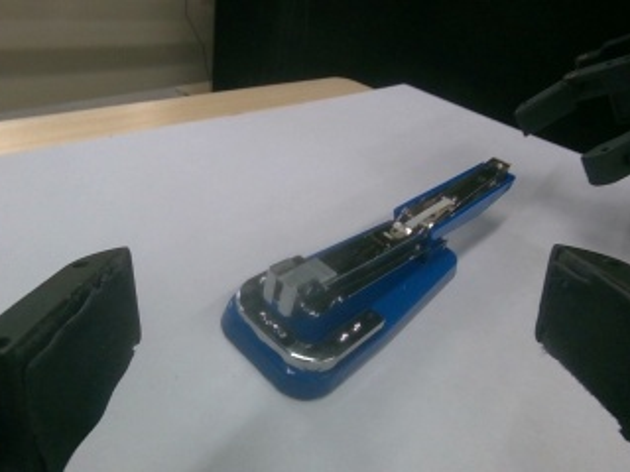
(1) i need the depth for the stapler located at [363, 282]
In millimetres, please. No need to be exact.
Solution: 188
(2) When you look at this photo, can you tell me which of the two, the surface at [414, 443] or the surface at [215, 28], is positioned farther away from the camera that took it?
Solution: surface at [215, 28]
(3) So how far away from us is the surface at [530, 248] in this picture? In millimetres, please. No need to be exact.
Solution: 287
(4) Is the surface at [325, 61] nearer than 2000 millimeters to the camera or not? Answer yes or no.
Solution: yes
